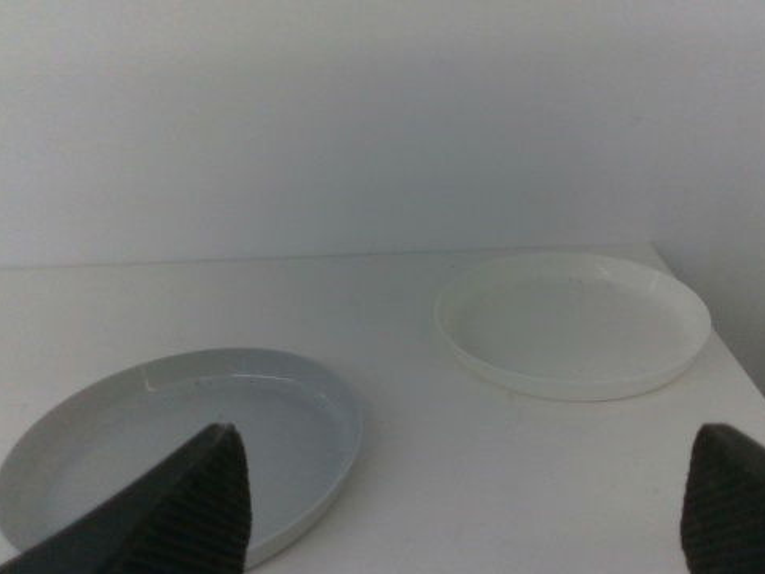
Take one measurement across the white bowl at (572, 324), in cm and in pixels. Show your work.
True size ≈ 19.2 cm
Edges: (437, 326), (711, 326)
Size in the image = 711 − 437 = 274 px
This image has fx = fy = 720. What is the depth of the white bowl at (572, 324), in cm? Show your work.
Distance = focal length × true size ÷ size in the image = 720 × 19.2 ÷ 274 = 50.5 cm
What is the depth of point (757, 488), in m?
0.095
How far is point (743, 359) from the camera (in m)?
0.731
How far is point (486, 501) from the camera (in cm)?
37.6
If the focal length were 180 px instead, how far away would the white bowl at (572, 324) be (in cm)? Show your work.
Distance = focal length × true size ÷ size in the image = 180 × 19.2 ÷ 274 = 12.6 cm
